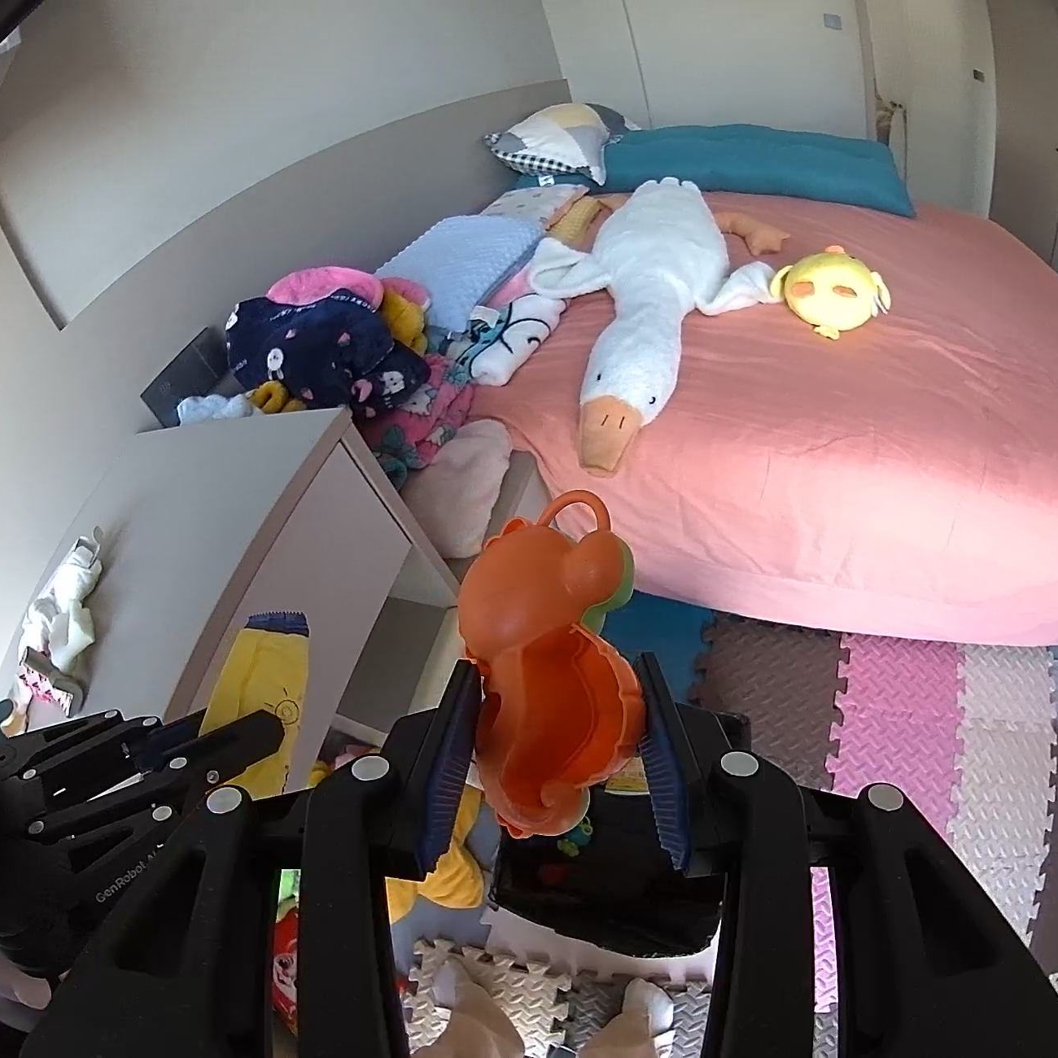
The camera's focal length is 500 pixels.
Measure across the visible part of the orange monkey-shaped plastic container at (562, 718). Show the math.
Actual size ≈ 3.3 cm
Edge pixels: (481, 670), (623, 658)
Apparent size = √((623 − 481)² + (670 − 658)²) = 143 px
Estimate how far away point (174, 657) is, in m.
0.26
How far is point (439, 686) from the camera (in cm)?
56.3
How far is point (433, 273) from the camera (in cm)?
80.7
